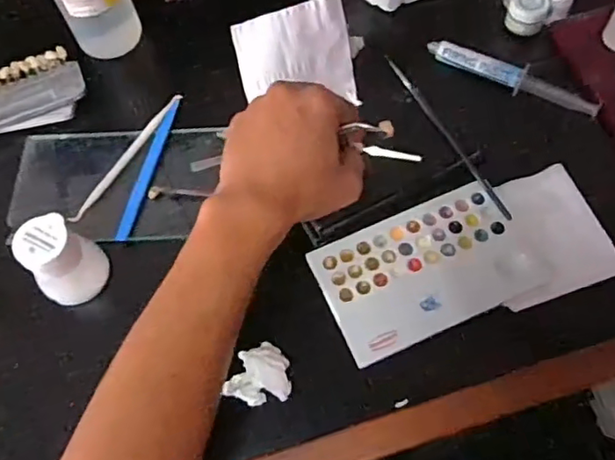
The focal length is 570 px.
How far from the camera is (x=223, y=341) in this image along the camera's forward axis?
334mm

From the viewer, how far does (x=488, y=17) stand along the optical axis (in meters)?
0.530

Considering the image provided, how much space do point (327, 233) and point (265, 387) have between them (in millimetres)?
124

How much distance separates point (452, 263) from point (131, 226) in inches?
9.70

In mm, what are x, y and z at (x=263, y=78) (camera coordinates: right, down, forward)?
(-36, -122, 463)

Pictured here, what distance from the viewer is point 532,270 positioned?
0.414 m

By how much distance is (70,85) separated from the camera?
1.654 ft

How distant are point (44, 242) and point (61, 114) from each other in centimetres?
16.3

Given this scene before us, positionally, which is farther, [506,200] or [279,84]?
[506,200]

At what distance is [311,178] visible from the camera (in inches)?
14.58

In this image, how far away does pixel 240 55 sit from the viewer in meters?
0.461

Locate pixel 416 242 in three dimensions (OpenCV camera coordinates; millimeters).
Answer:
(80, 9, 426)

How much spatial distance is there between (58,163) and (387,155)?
0.909 feet

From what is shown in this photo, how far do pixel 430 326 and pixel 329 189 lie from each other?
0.402 ft

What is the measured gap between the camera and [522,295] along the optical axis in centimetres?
41.2

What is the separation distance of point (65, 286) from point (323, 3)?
0.287 metres

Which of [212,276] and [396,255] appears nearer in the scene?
[212,276]

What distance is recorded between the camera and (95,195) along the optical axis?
0.467m

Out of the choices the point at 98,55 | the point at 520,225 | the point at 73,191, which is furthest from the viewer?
the point at 98,55

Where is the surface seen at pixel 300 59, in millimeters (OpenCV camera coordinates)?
(-6, -136, 458)

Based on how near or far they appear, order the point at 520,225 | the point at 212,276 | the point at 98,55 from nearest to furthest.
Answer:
the point at 212,276 → the point at 520,225 → the point at 98,55

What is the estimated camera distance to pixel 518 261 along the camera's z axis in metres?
0.417

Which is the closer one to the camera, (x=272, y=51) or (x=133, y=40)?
(x=272, y=51)
